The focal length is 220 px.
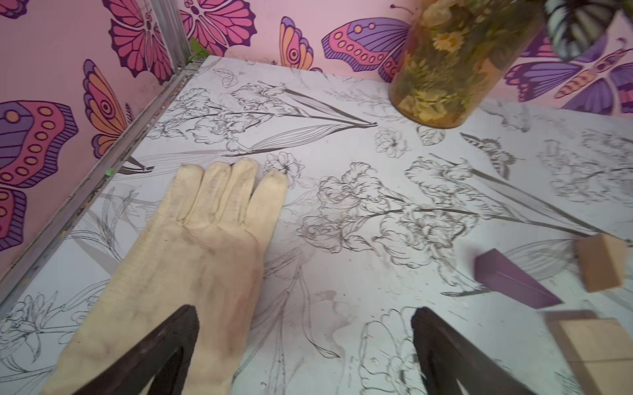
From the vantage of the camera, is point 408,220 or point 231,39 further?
point 231,39

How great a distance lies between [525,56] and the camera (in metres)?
0.409

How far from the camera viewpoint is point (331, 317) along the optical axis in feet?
0.670

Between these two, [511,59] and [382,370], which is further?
[511,59]

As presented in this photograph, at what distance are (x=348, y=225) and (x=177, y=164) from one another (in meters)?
0.234

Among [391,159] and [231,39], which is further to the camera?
[231,39]

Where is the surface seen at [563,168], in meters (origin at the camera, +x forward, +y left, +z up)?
(0.341, -0.397, 0.038)

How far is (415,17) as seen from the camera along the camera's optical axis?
1.072 ft

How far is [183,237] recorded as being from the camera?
229 mm

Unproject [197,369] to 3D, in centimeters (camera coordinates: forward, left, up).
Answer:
(17.1, 8.3, -12.7)

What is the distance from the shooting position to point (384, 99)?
41.0 cm

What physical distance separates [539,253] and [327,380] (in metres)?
0.276

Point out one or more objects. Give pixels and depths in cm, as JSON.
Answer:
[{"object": "beige glove", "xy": [192, 257], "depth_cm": 21.7}]

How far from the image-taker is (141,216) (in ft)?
0.829

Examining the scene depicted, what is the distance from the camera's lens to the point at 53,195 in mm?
293

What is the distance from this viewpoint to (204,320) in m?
0.189

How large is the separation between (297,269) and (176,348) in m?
0.150

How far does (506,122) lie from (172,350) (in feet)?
1.796
